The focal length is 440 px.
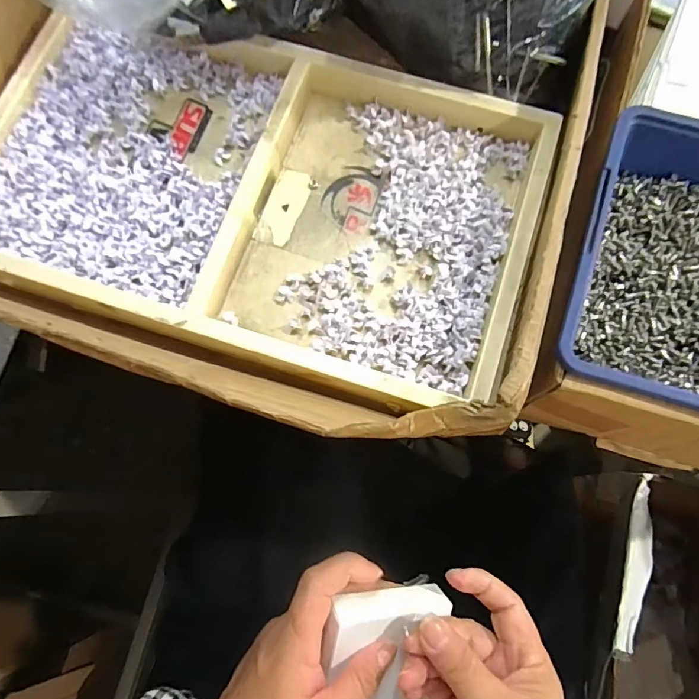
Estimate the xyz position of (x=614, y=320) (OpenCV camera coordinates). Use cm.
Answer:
(13.6, -1.4, 22.7)

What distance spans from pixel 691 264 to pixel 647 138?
0.069 meters

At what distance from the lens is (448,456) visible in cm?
57.6

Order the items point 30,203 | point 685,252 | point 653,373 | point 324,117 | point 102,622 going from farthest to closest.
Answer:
1. point 102,622
2. point 324,117
3. point 30,203
4. point 685,252
5. point 653,373

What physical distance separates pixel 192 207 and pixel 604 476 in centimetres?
70.4

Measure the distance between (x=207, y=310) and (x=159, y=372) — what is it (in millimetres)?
41

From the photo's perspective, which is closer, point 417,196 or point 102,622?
point 417,196

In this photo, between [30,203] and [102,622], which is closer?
[30,203]

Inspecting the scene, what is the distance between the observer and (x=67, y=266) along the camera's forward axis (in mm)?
258

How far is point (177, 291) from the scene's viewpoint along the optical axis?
25.6 centimetres

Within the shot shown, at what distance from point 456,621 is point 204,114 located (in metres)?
0.348

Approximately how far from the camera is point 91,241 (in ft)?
0.867

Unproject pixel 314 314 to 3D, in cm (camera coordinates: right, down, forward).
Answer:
(-2.0, -1.8, 25.5)

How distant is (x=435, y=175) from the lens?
281 millimetres

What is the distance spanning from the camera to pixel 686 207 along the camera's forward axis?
0.786ft

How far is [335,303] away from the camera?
0.259m

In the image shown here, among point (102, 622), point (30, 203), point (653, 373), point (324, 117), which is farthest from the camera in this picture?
point (102, 622)

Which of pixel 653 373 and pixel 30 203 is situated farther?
pixel 30 203

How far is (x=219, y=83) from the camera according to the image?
1.008 feet

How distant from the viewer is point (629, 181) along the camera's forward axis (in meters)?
0.244

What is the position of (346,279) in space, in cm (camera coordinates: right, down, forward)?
(-0.2, -3.9, 26.4)

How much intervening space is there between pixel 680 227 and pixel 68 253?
33.5cm

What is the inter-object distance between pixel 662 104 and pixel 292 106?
8.01 inches
